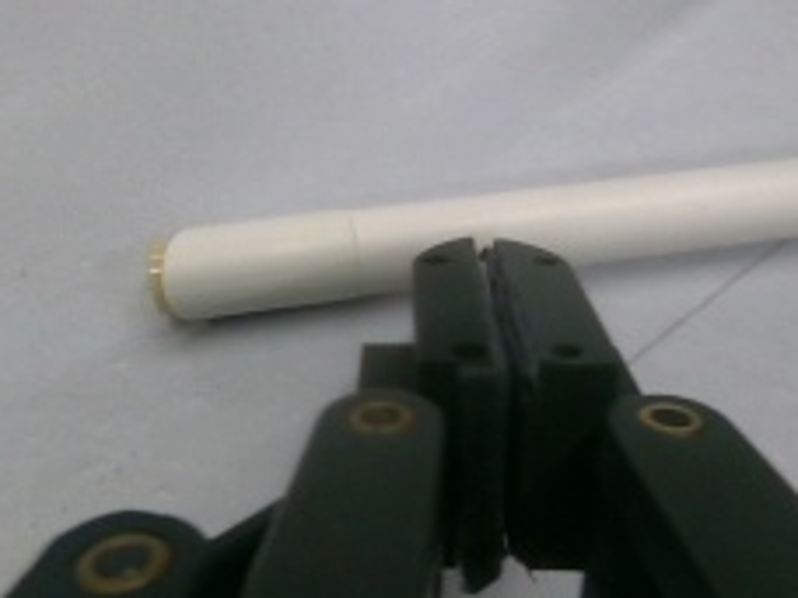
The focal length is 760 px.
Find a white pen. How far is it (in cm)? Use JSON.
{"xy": [600, 222], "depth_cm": 11.7}
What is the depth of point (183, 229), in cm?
11.2
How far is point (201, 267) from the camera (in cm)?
10.7
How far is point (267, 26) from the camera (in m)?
0.119
